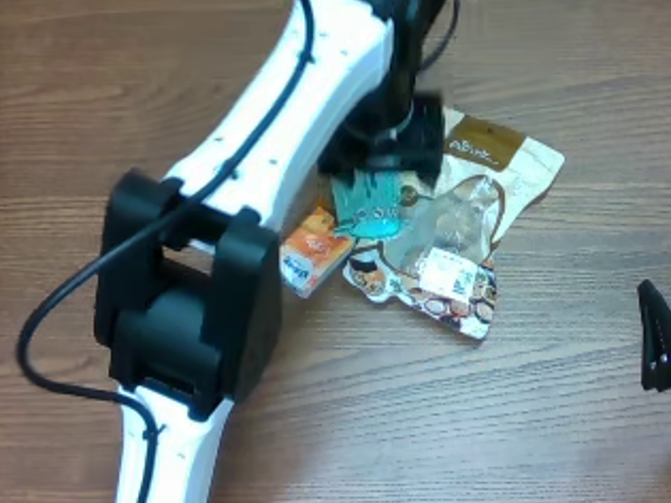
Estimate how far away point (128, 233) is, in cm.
51.2
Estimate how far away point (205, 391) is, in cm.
54.8
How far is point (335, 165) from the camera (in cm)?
80.1
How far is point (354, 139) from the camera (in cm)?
76.9
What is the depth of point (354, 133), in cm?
75.9
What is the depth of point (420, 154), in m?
0.770
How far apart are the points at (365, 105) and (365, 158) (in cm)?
6.8
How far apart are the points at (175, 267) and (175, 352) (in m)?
0.051
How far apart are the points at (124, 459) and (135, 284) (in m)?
0.140
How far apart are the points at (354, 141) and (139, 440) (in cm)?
29.2
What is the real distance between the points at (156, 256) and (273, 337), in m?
0.084
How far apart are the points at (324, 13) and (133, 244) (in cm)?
18.6
